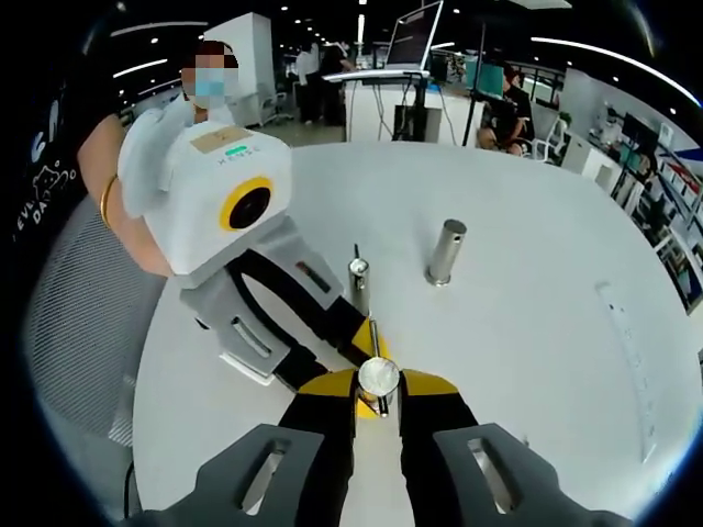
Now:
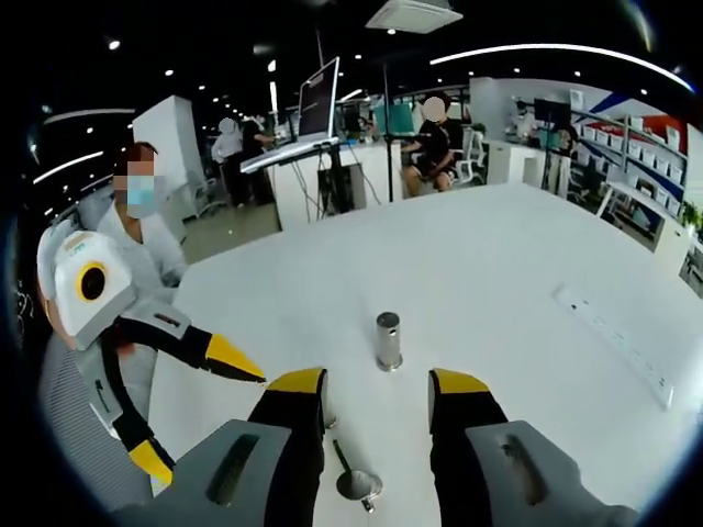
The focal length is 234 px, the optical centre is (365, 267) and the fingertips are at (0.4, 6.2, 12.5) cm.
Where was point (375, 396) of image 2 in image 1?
[415, 305]
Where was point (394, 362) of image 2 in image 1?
[442, 279]
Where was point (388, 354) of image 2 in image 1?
[440, 268]
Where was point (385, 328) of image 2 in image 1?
[450, 233]
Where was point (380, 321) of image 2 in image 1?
[447, 224]
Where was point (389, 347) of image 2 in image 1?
[445, 259]
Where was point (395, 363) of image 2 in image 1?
[443, 280]
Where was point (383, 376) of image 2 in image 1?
[429, 287]
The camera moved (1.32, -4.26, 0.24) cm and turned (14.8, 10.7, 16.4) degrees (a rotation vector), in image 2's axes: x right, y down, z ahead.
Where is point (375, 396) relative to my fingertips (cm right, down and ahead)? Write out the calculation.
In image 1: (415, 305)
Lens distortion: too large to triangulate
Depth by eye ≈ 18.8 cm
Right of the camera ≈ 0.8 cm
Down from the camera ≈ 11.7 cm
From the fingertips = (right, down, depth) - fingertips = (0.8, 11.7, 18.8) - (0.4, 6.2, 12.5) = (0.4, 5.5, 6.3) cm
Would closing now pinch that exact spot? no
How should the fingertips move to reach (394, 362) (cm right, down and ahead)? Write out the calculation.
In image 1: (442, 279)
Lens distortion: too large to triangulate
Depth by eye ≈ 20.7 cm
Right of the camera ≈ 2.8 cm
Down from the camera ≈ 9.0 cm
From the fingertips = (right, down, depth) - fingertips = (2.8, 9.0, 20.7) - (0.4, 6.2, 12.5) = (2.4, 2.8, 8.2) cm
Would closing now pinch that exact spot? no
